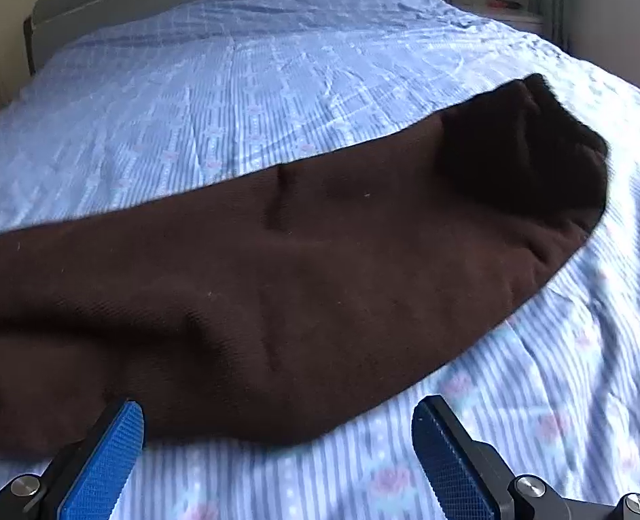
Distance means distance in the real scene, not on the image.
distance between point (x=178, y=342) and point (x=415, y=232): 177 mm
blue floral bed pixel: (x=340, y=47)
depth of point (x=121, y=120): 599 mm
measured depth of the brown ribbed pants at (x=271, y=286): 248 mm
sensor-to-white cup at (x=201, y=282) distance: not in this picture
